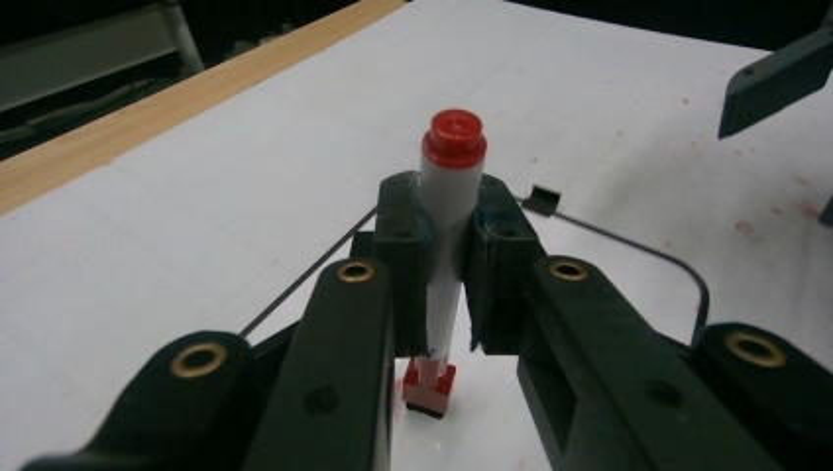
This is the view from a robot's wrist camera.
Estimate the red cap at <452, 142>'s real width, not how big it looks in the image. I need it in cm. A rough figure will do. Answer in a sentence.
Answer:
For the red cap at <452, 142>, the width is 1 cm.
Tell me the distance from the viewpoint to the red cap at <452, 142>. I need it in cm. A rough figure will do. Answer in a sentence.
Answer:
The red cap at <452, 142> is at a depth of 8 cm.
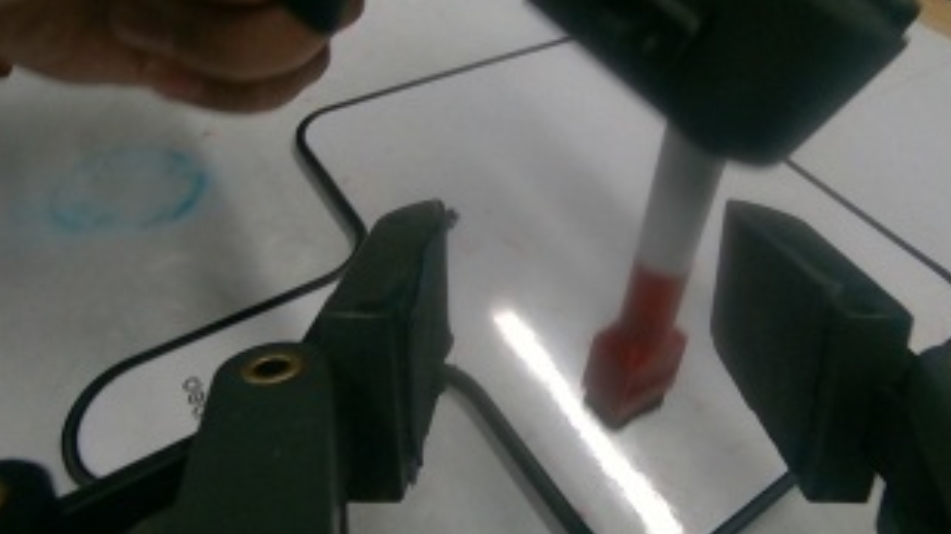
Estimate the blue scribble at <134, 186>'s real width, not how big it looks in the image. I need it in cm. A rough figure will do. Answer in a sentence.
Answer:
For the blue scribble at <134, 186>, the width is 5 cm.
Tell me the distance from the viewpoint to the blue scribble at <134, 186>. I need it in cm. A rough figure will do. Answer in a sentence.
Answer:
The blue scribble at <134, 186> is at a depth of 23 cm.
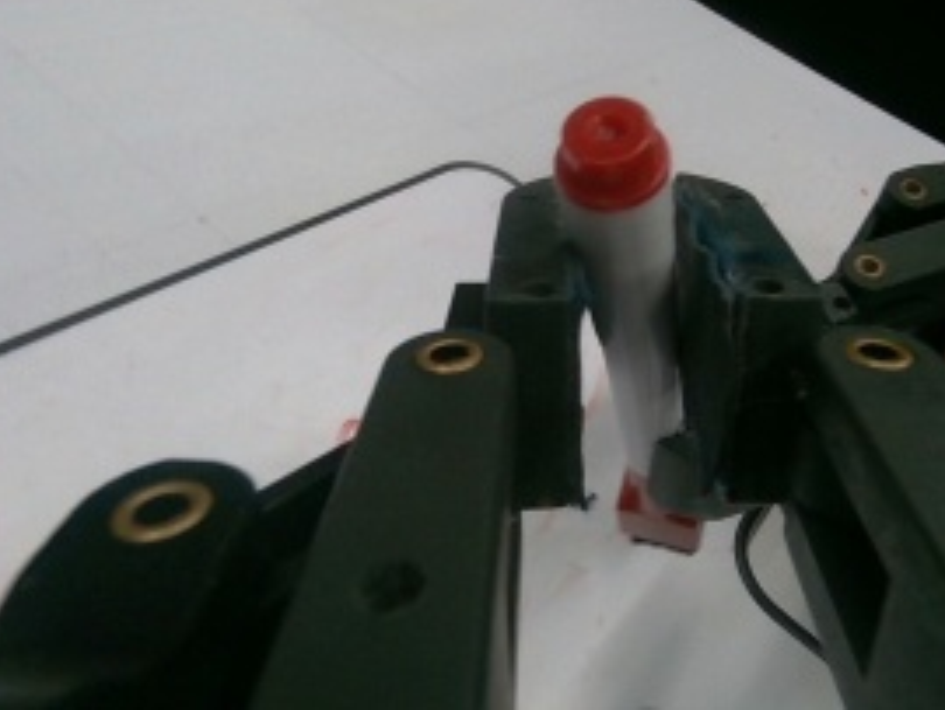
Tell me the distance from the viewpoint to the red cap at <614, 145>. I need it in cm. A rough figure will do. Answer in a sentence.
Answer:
The red cap at <614, 145> is at a depth of 8 cm.
